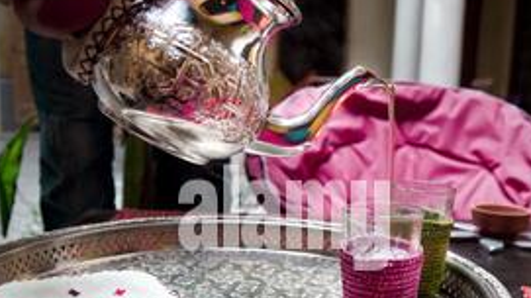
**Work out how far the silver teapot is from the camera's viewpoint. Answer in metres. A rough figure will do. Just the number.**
0.61

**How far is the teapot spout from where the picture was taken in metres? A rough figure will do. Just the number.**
0.69

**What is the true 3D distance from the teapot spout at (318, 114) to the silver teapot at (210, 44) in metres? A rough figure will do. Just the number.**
0.11

